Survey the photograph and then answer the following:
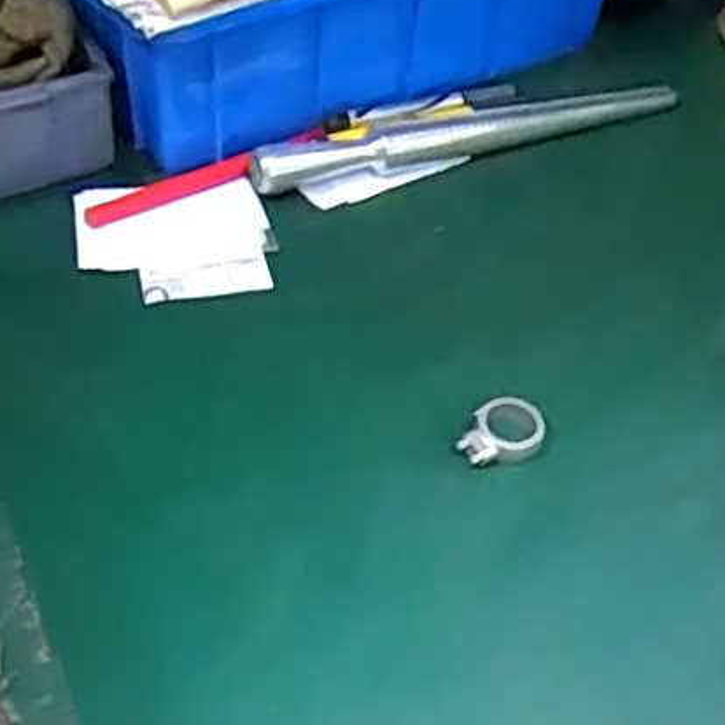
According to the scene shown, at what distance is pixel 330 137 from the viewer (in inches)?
19.92

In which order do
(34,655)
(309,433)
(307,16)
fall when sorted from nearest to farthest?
(34,655), (309,433), (307,16)

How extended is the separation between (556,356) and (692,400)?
0.058m

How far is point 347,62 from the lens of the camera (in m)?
0.505

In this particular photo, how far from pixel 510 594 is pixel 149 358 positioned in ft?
0.559

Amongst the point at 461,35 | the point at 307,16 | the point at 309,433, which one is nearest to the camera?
the point at 309,433

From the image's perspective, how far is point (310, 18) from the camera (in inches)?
18.62

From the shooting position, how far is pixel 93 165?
493 mm

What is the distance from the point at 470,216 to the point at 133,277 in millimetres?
156

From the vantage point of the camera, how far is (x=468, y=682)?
0.339m

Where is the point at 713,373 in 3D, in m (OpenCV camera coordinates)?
(0.148, 0.005, 0.442)

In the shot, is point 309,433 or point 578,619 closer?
point 578,619

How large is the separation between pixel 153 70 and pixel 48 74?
0.146ft

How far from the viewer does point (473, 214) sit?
1.626 feet

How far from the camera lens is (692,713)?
0.336 metres

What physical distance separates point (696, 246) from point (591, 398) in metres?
0.124

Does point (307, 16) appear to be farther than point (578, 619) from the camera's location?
Yes

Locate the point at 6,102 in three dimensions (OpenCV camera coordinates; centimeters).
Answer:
(-14.8, -10.8, 44.8)

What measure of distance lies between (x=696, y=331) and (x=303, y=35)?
0.713 feet

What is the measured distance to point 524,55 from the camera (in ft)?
1.868

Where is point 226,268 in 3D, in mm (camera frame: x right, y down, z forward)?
(-58, -40, 459)

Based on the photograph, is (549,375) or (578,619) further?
(549,375)

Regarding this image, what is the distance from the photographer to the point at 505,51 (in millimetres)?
557
